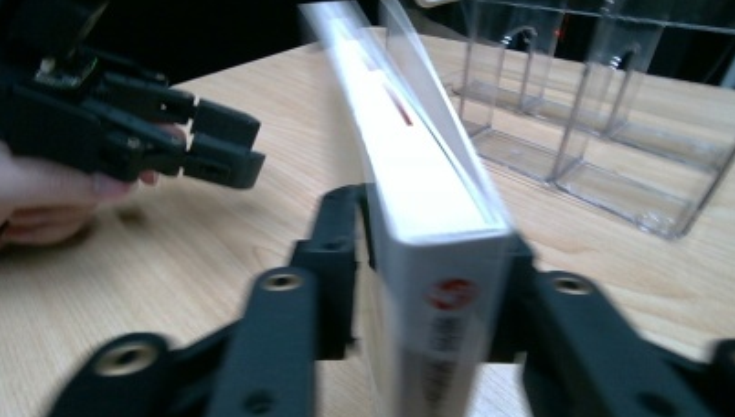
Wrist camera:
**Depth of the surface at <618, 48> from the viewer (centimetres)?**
From the viewpoint of this photo, the surface at <618, 48> is 24.2cm away.

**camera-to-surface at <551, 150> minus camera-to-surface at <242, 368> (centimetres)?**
The additional distance from the camera to the surface at <551, 150>, beyond the surface at <242, 368>, is 26.4cm.

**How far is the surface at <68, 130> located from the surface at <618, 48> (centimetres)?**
Taking depth into account, the surface at <68, 130> and the surface at <618, 48> are 30.1cm apart.

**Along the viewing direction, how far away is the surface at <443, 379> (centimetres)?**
The surface at <443, 379> lies at roughly 8.0cm from the camera.

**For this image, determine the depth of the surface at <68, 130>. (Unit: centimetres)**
Along the camera's viewing axis, the surface at <68, 130> is 17.4cm out.

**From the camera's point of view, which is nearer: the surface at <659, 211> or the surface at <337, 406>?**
Weighing the surface at <659, 211> against the surface at <337, 406> for camera distance, the nearer is the surface at <337, 406>.

